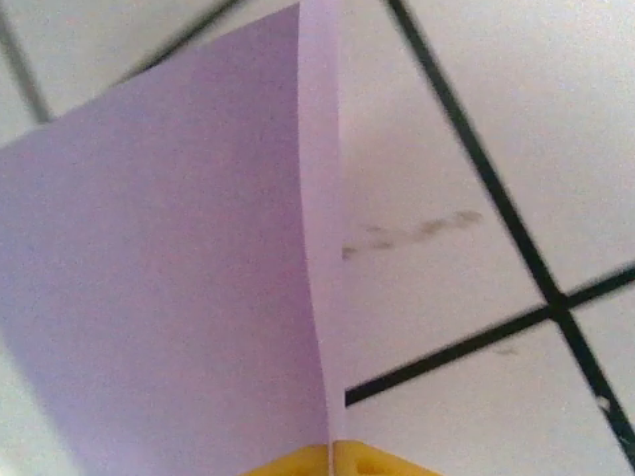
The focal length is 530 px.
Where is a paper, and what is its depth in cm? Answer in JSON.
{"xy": [133, 248], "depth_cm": 14.1}
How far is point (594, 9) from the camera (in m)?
0.103
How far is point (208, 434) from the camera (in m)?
0.140
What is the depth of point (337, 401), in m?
0.127
